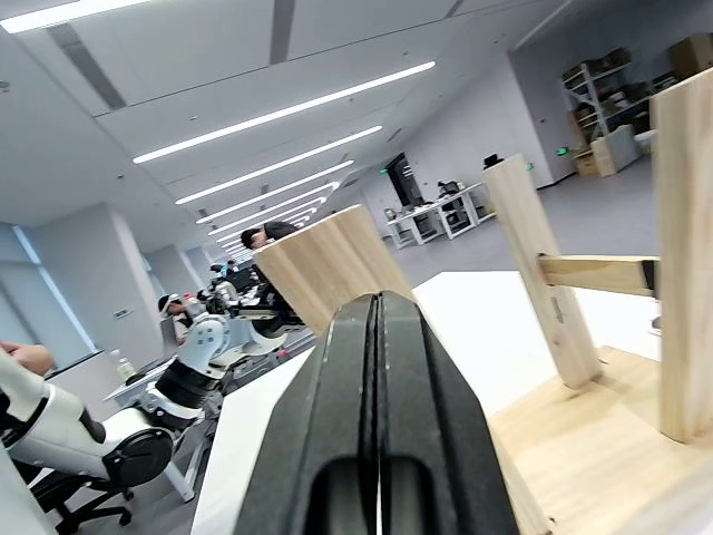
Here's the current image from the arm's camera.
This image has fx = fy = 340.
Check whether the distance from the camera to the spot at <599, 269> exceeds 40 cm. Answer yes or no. no
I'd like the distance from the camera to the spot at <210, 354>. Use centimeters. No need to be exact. 42 cm
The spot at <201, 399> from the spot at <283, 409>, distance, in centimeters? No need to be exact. 44 cm
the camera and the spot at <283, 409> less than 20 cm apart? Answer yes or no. yes
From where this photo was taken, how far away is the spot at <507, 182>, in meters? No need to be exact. 0.30 m
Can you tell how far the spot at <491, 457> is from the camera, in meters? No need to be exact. 0.06 m
